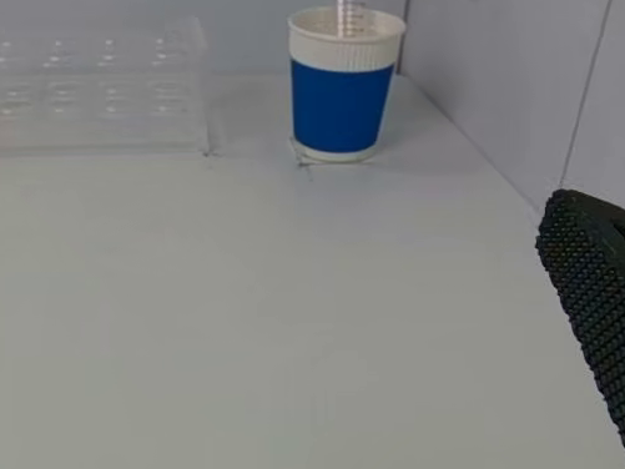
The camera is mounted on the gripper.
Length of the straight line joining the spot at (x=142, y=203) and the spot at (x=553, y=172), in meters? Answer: 0.250 m
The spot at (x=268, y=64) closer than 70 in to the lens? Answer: yes
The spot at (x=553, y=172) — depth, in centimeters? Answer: 52.1 cm
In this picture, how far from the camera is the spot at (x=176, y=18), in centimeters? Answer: 70.5 cm
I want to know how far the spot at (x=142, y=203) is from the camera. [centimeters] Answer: 50.4 cm
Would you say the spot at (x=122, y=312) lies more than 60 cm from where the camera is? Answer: no
